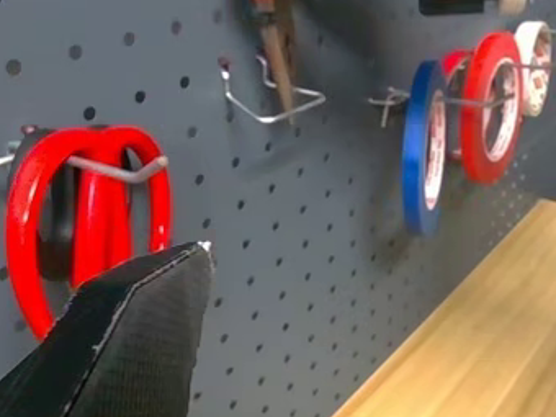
- Give me the depth of the point at column 76, row 31. (in m) Leave out the unit.
= 0.262
- Nearer to camera: the point at column 49, row 28, or the point at column 340, row 147?
= point at column 49, row 28
- Tell me which of the point at column 365, row 144 and the point at column 288, row 15 is more distant from the lens.
= point at column 365, row 144
- How much further away from here is the point at column 324, row 74 than the point at column 192, row 0 in m? Leave out the unit.
= 0.076
